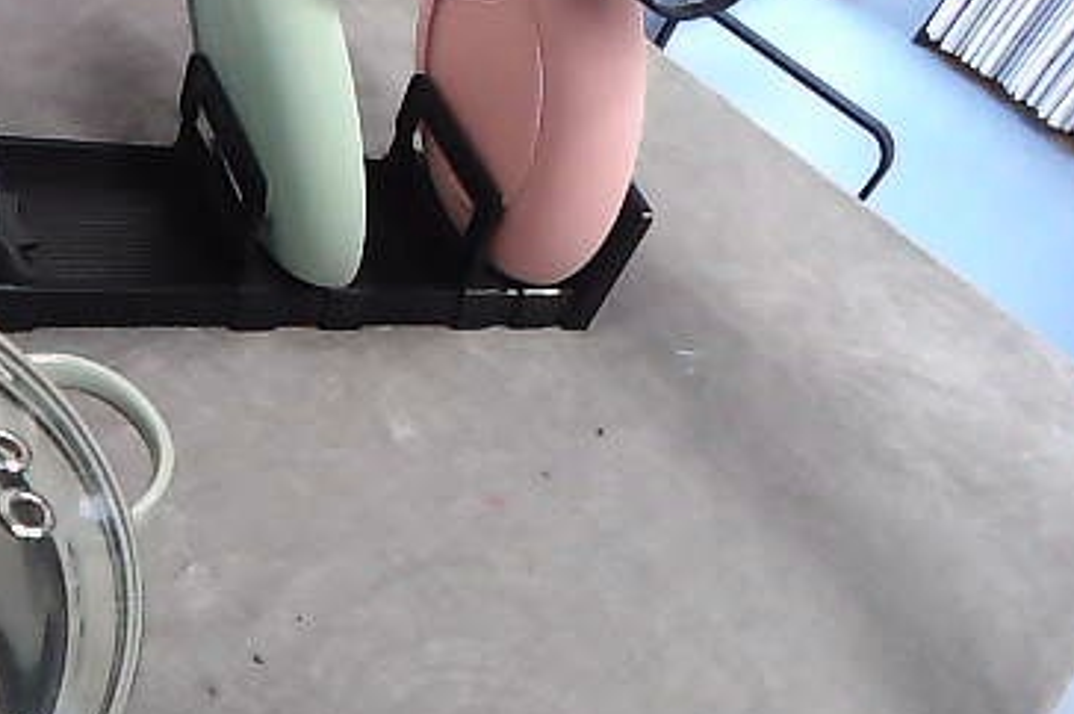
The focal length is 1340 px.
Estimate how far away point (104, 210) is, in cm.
67.6
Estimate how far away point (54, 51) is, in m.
0.764
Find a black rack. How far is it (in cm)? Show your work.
Location: (95, 231)
Endpoints: (188, 323), (216, 77)
Apparent size = sqrt((216 - 188)^2 + (323 - 77)^2) = 248 px
Physical size ≈ 11.8 cm
Distance from the camera = focal length * physical size / apparent size = 1340 * 11.8 / 248 = 63.8 cm
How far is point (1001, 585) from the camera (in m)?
0.720
